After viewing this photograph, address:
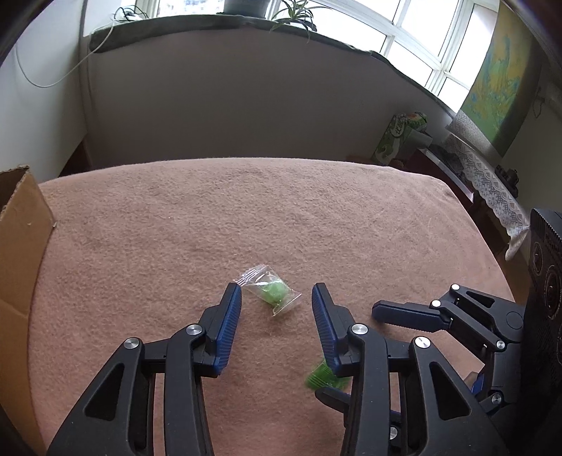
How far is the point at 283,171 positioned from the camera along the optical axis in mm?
225

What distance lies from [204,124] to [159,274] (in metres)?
0.57

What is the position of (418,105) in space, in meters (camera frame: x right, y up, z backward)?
(0.625, 0.561, -0.671)

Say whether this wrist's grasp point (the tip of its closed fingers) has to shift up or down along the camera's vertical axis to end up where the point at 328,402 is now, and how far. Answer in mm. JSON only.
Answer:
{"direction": "down", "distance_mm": 56}

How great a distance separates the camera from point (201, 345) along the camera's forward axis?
0.237 feet

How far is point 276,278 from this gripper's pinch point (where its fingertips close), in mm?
12

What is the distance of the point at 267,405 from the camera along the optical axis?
94 millimetres

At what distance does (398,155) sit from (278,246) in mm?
848

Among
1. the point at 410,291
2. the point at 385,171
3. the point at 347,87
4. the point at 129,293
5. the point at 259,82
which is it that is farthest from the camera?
the point at 347,87

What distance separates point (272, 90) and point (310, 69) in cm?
13.5

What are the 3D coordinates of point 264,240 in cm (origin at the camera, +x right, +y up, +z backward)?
(-0.9, -0.6, -16.5)

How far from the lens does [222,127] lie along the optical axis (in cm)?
58.7

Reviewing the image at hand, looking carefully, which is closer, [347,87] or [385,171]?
[385,171]

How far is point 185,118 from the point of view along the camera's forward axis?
52.1 cm

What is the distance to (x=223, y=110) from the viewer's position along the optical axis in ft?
1.78

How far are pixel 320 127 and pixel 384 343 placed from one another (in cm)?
75.4

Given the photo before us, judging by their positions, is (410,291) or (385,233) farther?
(385,233)

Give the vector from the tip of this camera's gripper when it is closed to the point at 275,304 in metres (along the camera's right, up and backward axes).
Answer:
(0.000, -0.011, -0.001)

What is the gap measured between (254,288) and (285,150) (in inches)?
26.84

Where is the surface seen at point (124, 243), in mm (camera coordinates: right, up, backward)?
(-114, -8, -133)

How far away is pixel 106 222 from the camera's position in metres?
0.14

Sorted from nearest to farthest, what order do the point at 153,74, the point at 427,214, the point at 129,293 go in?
the point at 129,293
the point at 427,214
the point at 153,74

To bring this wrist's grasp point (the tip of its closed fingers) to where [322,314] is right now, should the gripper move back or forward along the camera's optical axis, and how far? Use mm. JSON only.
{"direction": "back", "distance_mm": 38}

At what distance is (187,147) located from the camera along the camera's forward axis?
602 mm

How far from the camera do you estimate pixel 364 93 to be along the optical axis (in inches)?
23.71

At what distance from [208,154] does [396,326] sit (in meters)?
0.68

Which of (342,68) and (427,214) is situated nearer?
(427,214)
